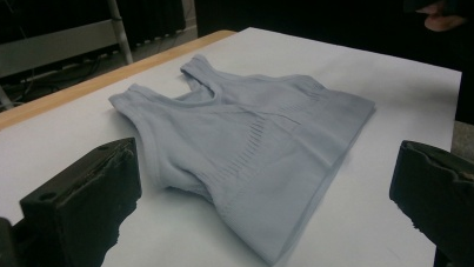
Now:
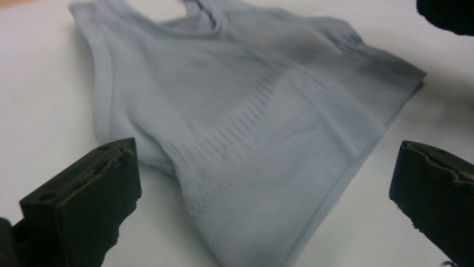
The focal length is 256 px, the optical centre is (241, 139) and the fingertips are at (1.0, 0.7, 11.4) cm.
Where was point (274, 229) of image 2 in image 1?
[278, 218]
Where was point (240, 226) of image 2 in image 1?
[255, 218]
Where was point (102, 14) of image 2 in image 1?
[136, 99]
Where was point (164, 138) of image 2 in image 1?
[196, 170]
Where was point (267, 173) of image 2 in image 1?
[268, 184]
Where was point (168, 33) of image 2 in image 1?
[183, 104]
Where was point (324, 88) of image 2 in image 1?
[298, 124]
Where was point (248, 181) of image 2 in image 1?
[256, 190]
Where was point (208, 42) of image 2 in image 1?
[212, 106]
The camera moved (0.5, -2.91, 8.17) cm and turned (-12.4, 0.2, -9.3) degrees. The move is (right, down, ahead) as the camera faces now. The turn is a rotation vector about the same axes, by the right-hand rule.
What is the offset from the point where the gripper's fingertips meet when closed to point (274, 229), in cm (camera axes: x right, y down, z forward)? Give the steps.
Same point in image 1: (278, 218)
Lens distortion: small
Corrected for the turn = (278, 218) rotated by (12.4, -0.2, 9.3) degrees = (267, 165)
Disparity in y = 165 - 229 = -64 px
Pixels from centre = 165 - 139 = 26 px
Depth = (focal length * move down - pixels from centre * move ahead) / disparity = (256 * (-2.91) - 26 * 8.17) / (-64) = (-744.96 - 212.42) / (-64) = -957.38 / (-64) = 15.0 cm
Right of the camera = (x - centre x) * depth / focal length = (274 - 241) * 15.0 / 256 = 1.9 cm
Down from the camera = (y - centre y) * depth / focal length = (229 - 139) * 15.0 / 256 = 5.3 cm
Offset = (right, down, depth) - fingertips = (1.9, 5.3, 15.0) - (1.0, 0.7, 11.4) = (0.9, 4.6, 3.6) cm
Would the fingertips close on that exact spot? no
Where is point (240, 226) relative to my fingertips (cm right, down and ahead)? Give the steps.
Same point in image 1: (255, 218)
Lens distortion: small
Corrected for the turn = (255, 218) rotated by (12.4, -0.2, 9.3) degrees = (246, 162)
Disparity in y = 162 - 226 = -64 px
Pixels from centre = 162 - 139 = 23 px
Depth = (focal length * move down - pixels from centre * move ahead) / disparity = (256 * (-2.91) - 23 * 8.17) / (-64) = (-744.96 - 187.91) / (-64) = -932.87 / (-64) = 14.6 cm
Right of the camera = (x - centre x) * depth / focal length = (240 - 241) * 14.6 / 256 = -0.1 cm
Down from the camera = (y - centre y) * depth / focal length = (226 - 139) * 14.6 / 256 = 5.0 cm
Offset = (right, down, depth) - fingertips = (-0.1, 5.0, 14.6) - (1.0, 0.7, 11.4) = (-1.1, 4.3, 3.2) cm
Would the fingertips close on that exact spot? no
